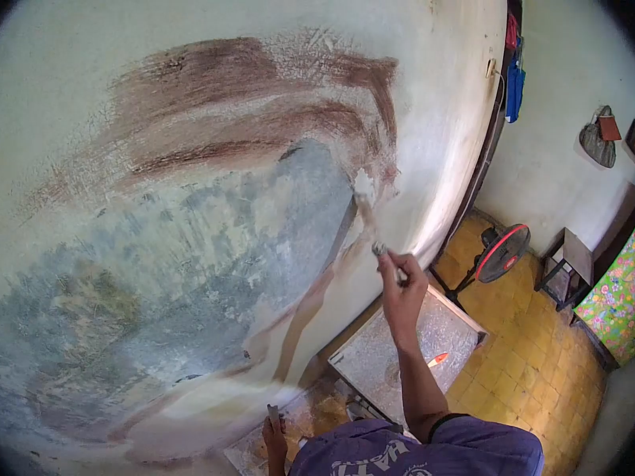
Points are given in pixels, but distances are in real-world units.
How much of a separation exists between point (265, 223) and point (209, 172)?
0.106 m

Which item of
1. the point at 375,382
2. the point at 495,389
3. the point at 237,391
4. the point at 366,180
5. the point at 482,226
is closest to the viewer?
the point at 366,180

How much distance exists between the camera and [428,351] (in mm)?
810

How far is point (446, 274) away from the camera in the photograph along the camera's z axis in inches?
70.00

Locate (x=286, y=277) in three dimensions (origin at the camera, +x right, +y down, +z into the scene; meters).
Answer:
(-0.050, 0.064, 0.391)

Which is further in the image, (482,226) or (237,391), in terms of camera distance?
(482,226)

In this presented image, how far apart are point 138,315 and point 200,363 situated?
193 mm

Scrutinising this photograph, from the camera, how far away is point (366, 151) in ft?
1.132

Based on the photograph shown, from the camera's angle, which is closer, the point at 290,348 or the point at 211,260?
the point at 211,260

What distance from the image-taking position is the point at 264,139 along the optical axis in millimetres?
214

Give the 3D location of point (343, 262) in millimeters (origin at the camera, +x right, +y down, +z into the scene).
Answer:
(55, 53, 519)

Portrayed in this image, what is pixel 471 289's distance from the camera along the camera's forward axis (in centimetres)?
166.9

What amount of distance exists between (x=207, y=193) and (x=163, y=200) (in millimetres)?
43

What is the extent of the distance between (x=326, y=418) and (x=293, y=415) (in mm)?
203

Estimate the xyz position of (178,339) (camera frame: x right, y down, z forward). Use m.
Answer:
(-0.193, 0.143, 0.279)

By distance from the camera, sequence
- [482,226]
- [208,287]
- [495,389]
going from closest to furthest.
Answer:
[208,287], [495,389], [482,226]

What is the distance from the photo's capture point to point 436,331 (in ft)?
2.797

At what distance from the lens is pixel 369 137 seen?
331 millimetres

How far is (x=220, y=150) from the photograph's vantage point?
189 millimetres

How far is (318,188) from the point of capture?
1.042 ft

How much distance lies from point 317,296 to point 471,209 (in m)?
2.317

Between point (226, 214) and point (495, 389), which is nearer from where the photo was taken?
point (226, 214)

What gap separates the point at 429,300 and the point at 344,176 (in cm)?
82.8
